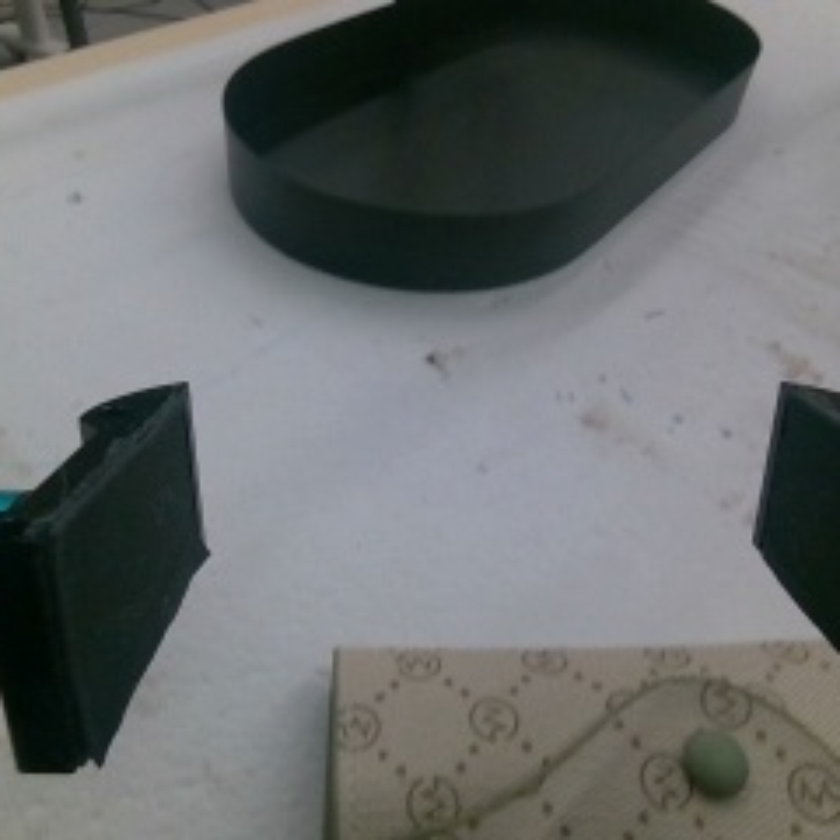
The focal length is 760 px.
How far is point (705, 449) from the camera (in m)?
0.219
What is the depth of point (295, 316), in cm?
24.8
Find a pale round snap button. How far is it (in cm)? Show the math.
Position in the image: (719, 768)
Endpoints: (692, 786), (736, 742)
Apparent span = √((736 - 692)² + (786 - 742)²) = 62 px
Actual span ≈ 1.0 cm
Depth = focal length · actual span / apparent span = 760 · 1.0 / 62 = 12.3 cm
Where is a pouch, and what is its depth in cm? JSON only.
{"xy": [624, 747], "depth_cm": 12.5}
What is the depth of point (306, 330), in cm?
24.3
